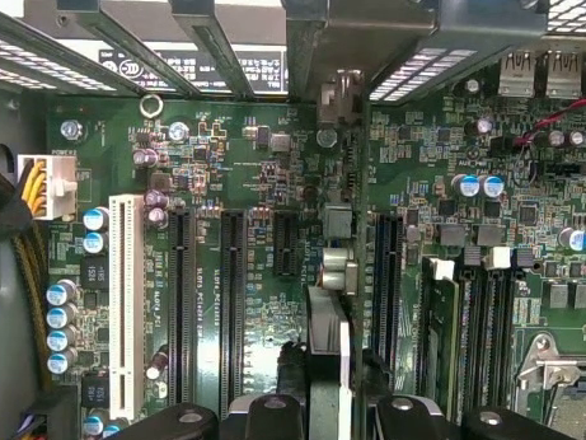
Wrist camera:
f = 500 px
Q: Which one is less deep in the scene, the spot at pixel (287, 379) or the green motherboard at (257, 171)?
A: The spot at pixel (287, 379) is in front.
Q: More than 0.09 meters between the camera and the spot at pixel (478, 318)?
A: yes
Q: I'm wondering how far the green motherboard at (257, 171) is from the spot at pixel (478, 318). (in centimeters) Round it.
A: That's roughly 11 centimeters.
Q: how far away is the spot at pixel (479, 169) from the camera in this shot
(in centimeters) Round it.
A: About 20 centimeters.
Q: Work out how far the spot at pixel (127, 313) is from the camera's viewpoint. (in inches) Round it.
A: 8 inches from the camera.
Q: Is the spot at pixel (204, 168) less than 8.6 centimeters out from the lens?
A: no
